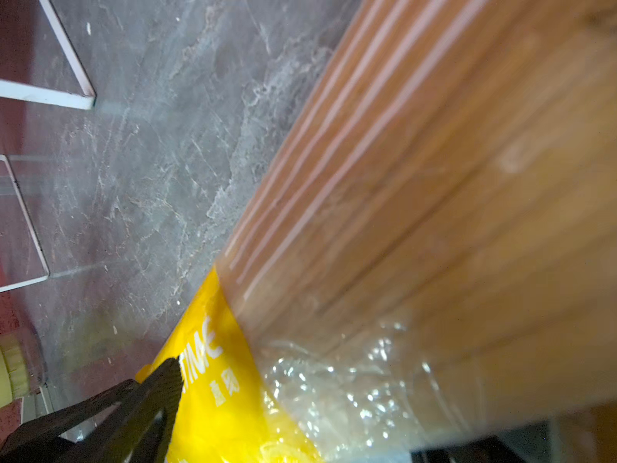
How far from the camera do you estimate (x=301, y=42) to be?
0.322 ft

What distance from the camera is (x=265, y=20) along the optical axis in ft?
0.34

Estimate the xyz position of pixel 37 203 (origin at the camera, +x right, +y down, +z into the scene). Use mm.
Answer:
(-356, -35, 307)

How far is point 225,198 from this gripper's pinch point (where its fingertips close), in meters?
0.08

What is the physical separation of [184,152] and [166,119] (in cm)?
2.5

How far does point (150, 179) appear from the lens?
0.543 feet

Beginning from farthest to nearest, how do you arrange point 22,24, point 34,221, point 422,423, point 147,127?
point 34,221, point 22,24, point 147,127, point 422,423

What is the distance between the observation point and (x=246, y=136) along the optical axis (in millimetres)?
119

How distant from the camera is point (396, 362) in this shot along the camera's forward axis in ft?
0.27

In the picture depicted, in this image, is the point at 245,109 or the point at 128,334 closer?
the point at 245,109

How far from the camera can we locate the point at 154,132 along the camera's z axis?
0.15m

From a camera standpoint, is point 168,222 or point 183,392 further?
point 168,222

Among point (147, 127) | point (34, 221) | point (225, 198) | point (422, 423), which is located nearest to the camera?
point (422, 423)

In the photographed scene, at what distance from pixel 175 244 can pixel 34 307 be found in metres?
0.48

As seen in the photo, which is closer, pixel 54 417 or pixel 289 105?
pixel 289 105

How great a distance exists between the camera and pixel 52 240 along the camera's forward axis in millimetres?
300

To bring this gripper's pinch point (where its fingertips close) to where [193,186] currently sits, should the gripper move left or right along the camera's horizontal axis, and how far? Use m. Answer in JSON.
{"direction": "left", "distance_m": 0.057}

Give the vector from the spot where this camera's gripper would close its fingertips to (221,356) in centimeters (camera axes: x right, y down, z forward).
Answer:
(-2.6, 0.0, 1.0)

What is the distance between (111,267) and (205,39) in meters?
0.20

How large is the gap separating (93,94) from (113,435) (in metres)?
0.23

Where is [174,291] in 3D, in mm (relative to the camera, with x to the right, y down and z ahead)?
(-93, 39, 173)

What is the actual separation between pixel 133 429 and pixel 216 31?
146mm

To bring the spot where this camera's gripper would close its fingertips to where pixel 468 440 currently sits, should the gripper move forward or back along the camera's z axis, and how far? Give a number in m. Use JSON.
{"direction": "back", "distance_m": 0.027}

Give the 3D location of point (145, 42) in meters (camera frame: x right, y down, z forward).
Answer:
(-0.098, -0.106, 0.145)

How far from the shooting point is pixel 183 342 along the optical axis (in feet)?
0.39

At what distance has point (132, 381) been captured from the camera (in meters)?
0.18

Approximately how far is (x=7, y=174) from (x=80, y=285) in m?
0.28
